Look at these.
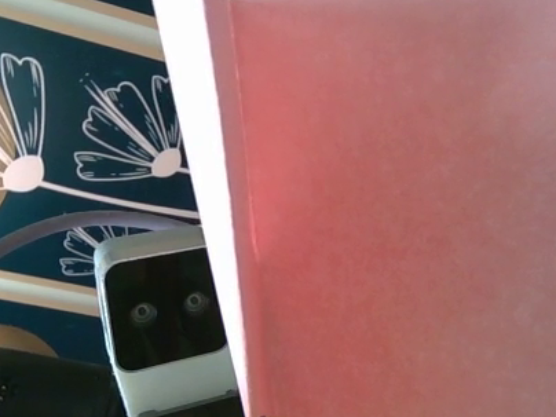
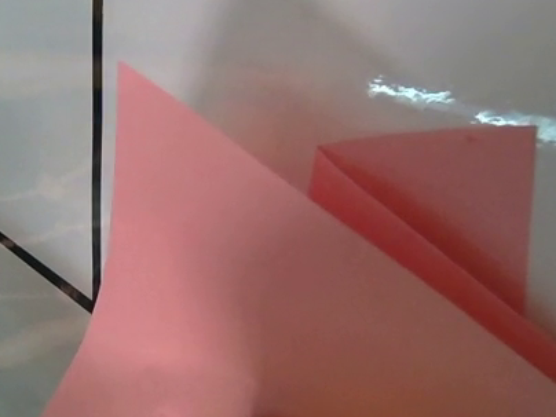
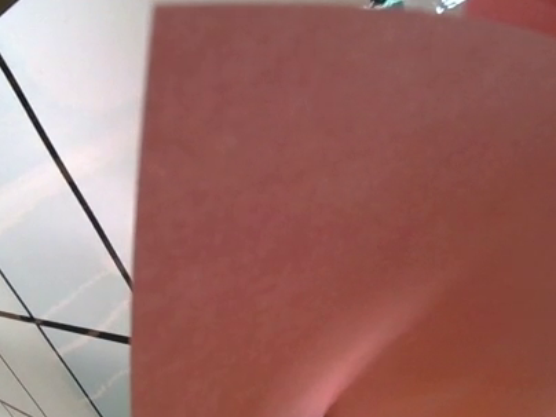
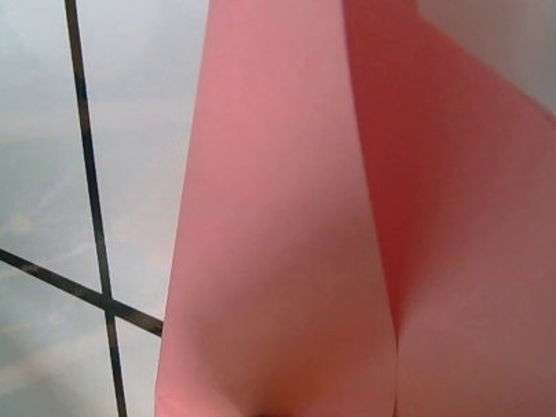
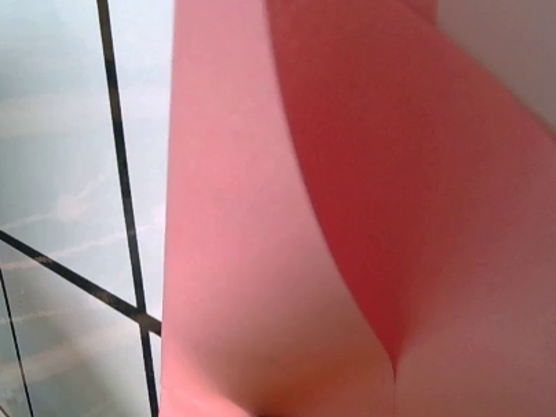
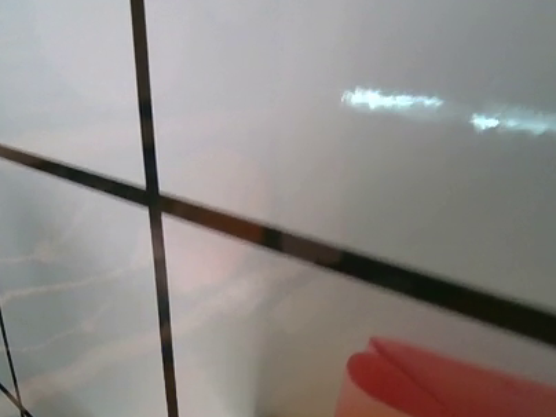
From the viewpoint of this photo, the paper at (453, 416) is 0.07 meters away.
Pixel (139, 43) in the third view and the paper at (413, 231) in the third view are 0.06 meters apart.
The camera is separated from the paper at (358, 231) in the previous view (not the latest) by 0.07 meters.
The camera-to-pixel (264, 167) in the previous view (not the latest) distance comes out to 0.08 meters.
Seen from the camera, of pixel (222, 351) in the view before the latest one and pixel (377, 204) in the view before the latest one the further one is pixel (222, 351) in the view before the latest one.
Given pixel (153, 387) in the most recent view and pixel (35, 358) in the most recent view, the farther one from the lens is pixel (35, 358) in the most recent view.
